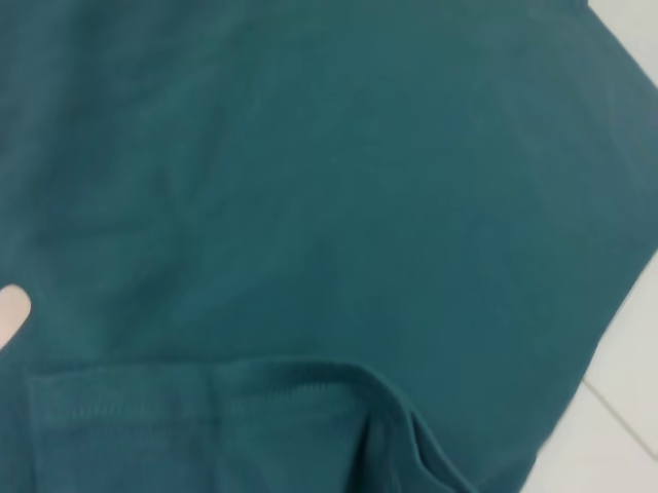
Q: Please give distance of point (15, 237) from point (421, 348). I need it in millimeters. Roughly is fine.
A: approximately 166 millimetres
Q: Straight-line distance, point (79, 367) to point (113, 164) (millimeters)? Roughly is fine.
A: approximately 82 millimetres
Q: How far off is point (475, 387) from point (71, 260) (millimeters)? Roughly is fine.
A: approximately 175 millimetres
